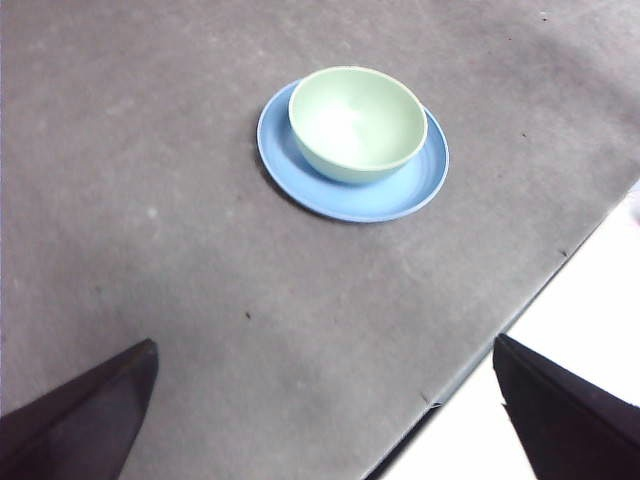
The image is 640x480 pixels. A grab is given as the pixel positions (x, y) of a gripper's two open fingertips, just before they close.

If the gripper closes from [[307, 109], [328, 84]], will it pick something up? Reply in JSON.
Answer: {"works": false, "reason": "finger_hits_object"}

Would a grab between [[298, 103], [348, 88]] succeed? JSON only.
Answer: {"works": false, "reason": "too_narrow"}

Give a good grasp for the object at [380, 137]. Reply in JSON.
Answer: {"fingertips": [[332, 205], [335, 156]]}

